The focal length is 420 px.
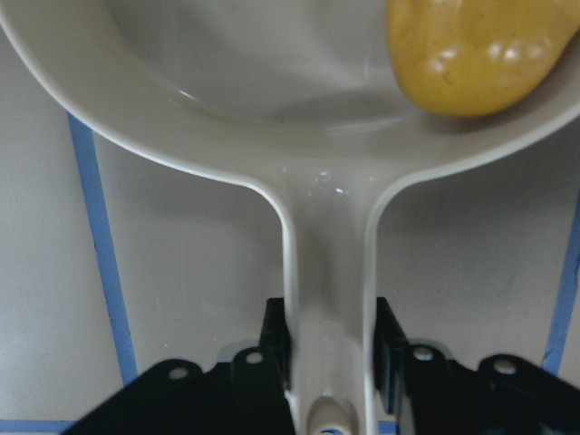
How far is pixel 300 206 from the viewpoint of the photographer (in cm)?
15.5

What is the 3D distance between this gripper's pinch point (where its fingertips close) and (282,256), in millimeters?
63

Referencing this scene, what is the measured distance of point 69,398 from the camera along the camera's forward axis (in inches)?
9.72

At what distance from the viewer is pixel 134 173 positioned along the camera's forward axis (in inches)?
7.97

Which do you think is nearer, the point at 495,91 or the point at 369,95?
the point at 495,91

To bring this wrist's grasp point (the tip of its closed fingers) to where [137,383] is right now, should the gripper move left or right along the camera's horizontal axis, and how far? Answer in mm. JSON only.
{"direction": "left", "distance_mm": 49}

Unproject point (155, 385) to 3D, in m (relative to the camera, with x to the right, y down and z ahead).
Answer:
(-0.033, 0.039, 0.098)

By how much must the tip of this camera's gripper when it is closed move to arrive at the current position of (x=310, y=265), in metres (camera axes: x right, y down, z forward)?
(-0.007, -0.021, -0.005)

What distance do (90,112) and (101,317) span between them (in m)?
0.132

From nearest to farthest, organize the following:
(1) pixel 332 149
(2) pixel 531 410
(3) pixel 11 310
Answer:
(2) pixel 531 410, (1) pixel 332 149, (3) pixel 11 310

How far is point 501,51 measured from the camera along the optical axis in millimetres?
129

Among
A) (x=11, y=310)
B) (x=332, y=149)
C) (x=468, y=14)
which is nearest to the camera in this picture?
(x=468, y=14)

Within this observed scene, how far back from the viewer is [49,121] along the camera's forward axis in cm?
19.5

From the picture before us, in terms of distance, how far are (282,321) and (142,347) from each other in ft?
0.434

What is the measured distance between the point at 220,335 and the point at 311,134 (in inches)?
4.73

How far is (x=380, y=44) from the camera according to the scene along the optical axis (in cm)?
17.9

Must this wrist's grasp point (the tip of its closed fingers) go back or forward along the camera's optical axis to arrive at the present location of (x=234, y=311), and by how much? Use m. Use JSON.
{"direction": "forward", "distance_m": 0.067}

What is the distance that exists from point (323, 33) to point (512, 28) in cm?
7.7

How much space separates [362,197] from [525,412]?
0.078 m

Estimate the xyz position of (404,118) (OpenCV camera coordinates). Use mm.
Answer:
(47, -43, 186)

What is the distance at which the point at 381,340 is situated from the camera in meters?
0.130

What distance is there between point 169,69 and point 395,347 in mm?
143

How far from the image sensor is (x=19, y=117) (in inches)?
7.65

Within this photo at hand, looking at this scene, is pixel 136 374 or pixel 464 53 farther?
pixel 136 374

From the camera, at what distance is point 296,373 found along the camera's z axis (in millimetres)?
144

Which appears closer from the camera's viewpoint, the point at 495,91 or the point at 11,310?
the point at 495,91

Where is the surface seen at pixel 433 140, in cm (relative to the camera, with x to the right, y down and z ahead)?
(5.1, -2.8, 15.8)
